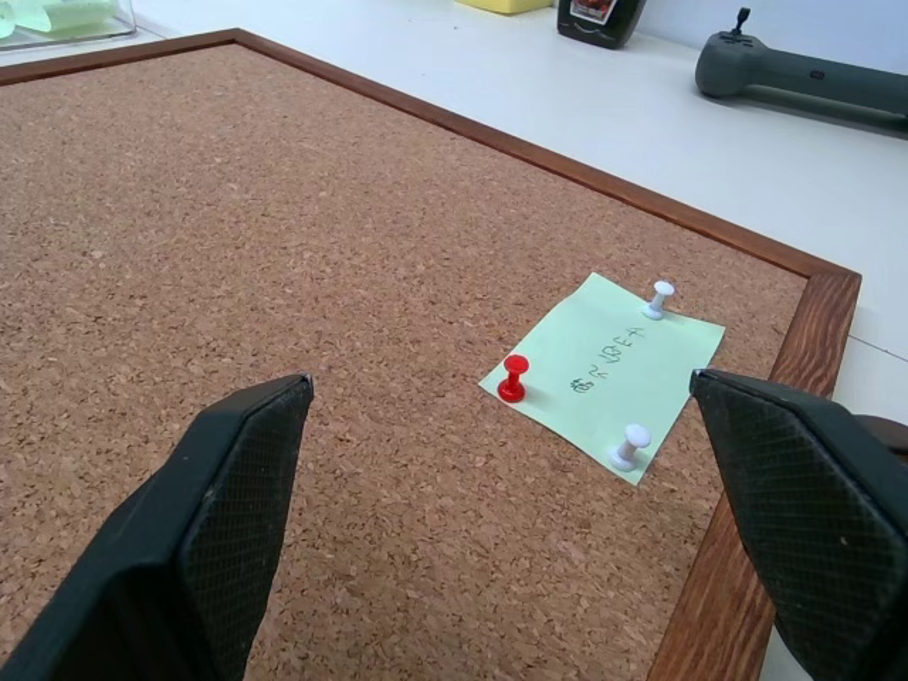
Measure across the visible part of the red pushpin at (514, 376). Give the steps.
Actual span ≈ 1.5 cm
Opposite edges: (508, 402), (520, 354)
Span in pixels = √((520 − 508)² + (402 − 354)²) = 49 px
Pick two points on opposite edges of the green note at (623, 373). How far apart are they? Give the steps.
Actual span ≈ 5.2 cm
Opposite edges: (537, 324), (682, 408)
Span in pixels = √((682 − 537)² + (408 − 324)²) = 168 px
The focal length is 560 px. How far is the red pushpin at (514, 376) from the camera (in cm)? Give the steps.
Depth = focal length × actual span / span in pixels = 560 × 1.5 / 49 = 17.1 cm
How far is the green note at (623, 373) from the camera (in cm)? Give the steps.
Depth = focal length × actual span / span in pixels = 560 × 5.2 / 168 = 17.3 cm
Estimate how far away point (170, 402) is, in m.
0.145
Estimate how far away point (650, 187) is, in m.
0.294
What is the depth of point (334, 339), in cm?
16.9
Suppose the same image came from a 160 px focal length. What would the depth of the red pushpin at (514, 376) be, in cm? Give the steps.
Depth = focal length × actual span / span in pixels = 160 × 1.5 / 49 = 4.9 cm
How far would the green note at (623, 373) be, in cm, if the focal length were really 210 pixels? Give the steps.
Depth = focal length × actual span / span in pixels = 210 × 5.2 / 168 = 6.5 cm
